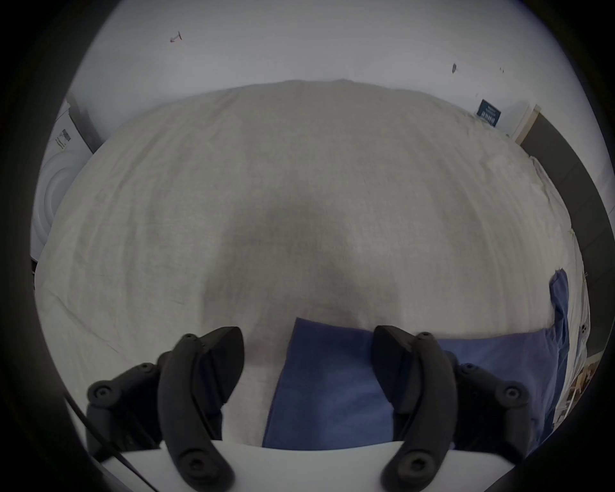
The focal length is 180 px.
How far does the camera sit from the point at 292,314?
0.11 m

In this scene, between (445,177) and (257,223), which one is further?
(445,177)

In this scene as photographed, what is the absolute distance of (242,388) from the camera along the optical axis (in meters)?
0.09

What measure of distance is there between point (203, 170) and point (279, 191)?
10.4 cm

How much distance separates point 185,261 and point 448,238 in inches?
9.24

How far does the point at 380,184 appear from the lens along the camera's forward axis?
167 millimetres

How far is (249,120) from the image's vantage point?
236 millimetres

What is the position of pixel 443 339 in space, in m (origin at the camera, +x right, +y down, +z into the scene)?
(0.103, 0.071, 0.101)

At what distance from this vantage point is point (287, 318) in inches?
4.34

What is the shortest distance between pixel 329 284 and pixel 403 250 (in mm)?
67

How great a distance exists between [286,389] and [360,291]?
0.263ft

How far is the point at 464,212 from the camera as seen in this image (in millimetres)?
157

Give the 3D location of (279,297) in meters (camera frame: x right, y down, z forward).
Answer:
(-0.019, 0.034, 0.117)

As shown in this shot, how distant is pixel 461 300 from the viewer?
0.373 ft

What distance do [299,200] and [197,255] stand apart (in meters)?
0.10

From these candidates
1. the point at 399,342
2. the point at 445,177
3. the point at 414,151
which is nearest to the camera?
the point at 399,342

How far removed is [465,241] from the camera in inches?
5.48

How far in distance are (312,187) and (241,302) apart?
0.377 feet

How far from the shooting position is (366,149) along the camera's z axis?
0.20 meters

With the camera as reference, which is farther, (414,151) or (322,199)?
(414,151)

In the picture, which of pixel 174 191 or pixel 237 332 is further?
pixel 174 191

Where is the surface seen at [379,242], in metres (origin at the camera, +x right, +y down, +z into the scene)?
(0.056, -0.003, 0.136)

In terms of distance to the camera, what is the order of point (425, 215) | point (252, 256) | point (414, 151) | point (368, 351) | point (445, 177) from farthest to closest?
1. point (414, 151)
2. point (445, 177)
3. point (425, 215)
4. point (252, 256)
5. point (368, 351)
